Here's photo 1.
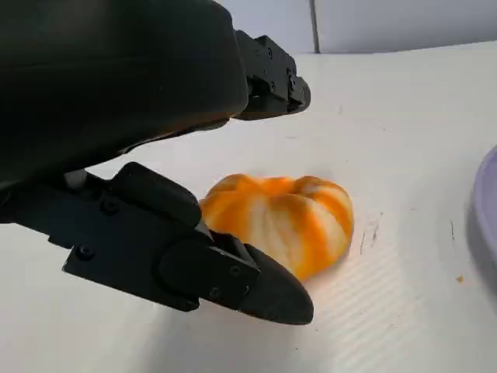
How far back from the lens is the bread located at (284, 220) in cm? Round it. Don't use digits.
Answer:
seventeen centimetres
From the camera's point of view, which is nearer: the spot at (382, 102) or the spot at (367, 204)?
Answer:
the spot at (367, 204)
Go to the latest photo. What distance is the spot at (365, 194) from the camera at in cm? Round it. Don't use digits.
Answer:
twenty-four centimetres
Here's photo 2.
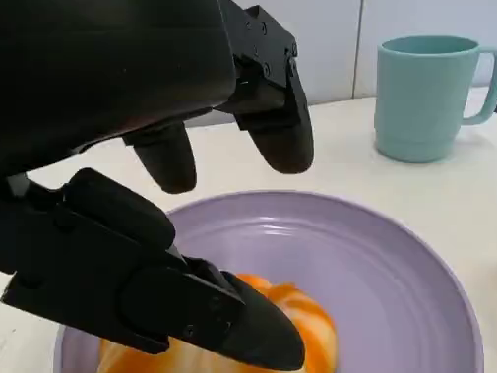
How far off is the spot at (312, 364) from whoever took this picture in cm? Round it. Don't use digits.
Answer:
sixteen centimetres
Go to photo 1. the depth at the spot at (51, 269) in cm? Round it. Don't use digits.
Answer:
twenty-six centimetres
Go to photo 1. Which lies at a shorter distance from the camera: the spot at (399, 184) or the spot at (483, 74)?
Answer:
the spot at (399, 184)
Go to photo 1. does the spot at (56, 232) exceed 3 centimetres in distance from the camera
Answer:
yes
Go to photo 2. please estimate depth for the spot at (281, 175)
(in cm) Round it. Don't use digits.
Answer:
thirty-six centimetres
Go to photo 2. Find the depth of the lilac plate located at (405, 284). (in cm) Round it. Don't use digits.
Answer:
twenty-two centimetres
